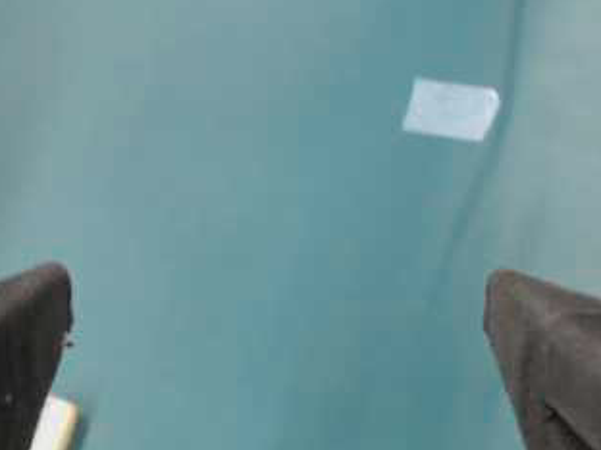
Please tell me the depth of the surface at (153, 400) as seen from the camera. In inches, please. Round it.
14
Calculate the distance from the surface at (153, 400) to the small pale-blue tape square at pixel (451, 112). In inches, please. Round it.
5
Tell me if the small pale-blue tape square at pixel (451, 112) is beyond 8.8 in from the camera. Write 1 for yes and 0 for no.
1
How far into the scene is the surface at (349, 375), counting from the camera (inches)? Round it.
14
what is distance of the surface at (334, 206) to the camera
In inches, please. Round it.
14
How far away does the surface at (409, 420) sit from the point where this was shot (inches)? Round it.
14
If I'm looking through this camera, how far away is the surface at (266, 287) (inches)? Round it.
14
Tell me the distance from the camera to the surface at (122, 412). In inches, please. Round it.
13
